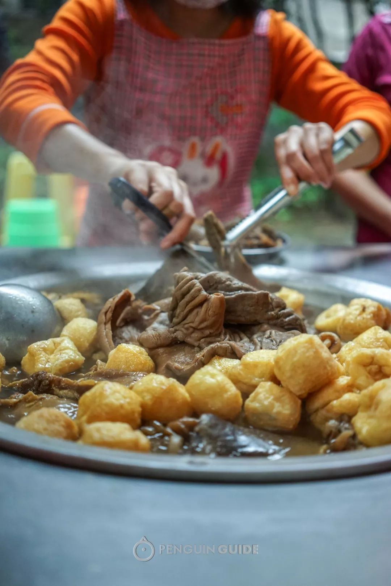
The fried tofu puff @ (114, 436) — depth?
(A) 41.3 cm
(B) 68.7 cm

B

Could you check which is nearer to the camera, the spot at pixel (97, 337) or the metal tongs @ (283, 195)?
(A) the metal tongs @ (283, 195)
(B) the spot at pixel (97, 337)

B

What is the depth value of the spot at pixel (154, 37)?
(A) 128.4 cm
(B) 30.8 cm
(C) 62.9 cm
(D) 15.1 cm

A

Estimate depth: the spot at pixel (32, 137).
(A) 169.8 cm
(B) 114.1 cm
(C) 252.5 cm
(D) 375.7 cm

B

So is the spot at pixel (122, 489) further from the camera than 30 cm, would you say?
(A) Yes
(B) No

A

